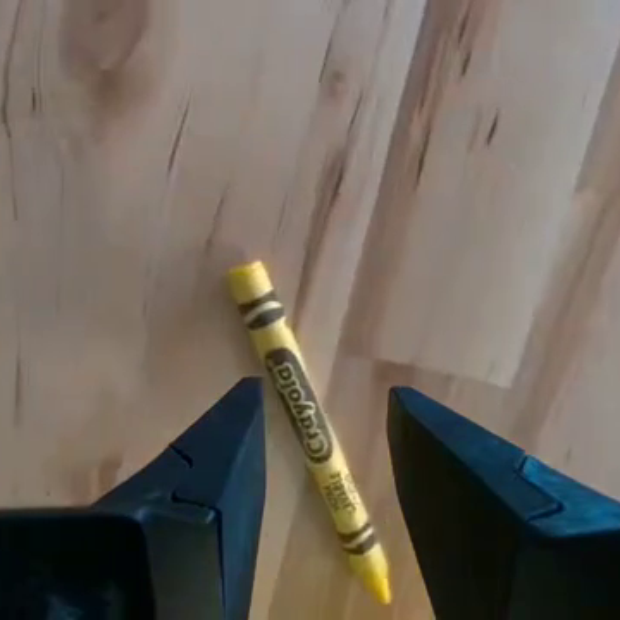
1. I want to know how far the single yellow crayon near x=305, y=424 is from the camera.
13.2 cm
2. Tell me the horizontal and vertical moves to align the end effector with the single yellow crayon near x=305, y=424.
0.6 cm left, 1.6 cm down
